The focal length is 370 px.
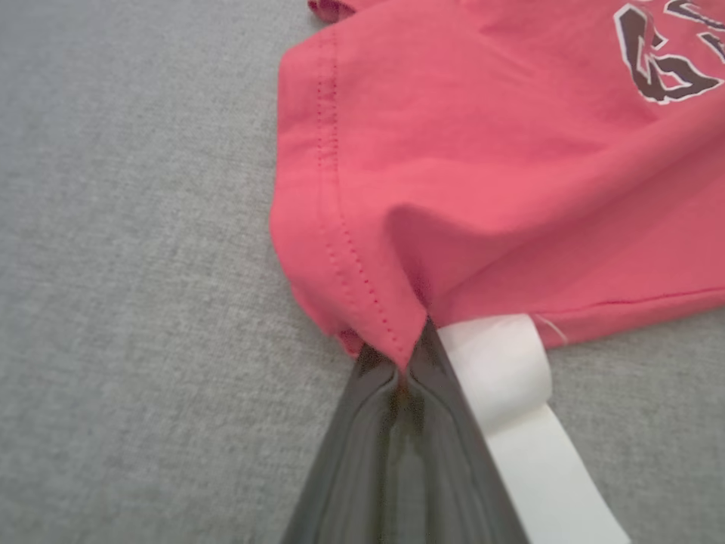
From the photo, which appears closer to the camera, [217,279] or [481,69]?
[217,279]

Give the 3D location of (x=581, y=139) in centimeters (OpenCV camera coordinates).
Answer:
(7.6, -4.6, 12.2)

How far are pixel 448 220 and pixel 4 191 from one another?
125 mm

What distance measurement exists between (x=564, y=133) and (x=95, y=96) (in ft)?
0.537

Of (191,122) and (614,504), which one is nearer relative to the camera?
(614,504)

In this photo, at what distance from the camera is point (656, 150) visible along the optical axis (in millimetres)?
115

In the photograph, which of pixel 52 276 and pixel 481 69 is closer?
pixel 52 276

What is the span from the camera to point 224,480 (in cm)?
7.6

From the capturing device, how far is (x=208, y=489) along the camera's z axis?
7.5 centimetres

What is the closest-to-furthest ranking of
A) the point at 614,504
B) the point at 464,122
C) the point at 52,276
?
the point at 614,504
the point at 52,276
the point at 464,122

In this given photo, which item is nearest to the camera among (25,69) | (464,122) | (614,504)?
(614,504)

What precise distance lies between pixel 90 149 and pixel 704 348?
0.195 meters

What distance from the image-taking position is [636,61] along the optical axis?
0.481 feet

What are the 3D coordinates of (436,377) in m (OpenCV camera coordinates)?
(0.015, 0.022, 0.075)

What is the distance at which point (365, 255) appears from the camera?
0.088m

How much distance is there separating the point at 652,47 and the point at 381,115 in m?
0.160

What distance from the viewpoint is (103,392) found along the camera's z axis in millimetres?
83

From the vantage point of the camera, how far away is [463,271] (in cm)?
9.8

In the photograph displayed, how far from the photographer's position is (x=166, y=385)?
0.278 feet

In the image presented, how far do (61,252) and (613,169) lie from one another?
0.159m

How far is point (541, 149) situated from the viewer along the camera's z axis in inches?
4.71

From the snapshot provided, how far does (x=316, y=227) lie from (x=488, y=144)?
0.065 metres

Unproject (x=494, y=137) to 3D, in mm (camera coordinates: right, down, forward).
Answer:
(43, -44, 119)
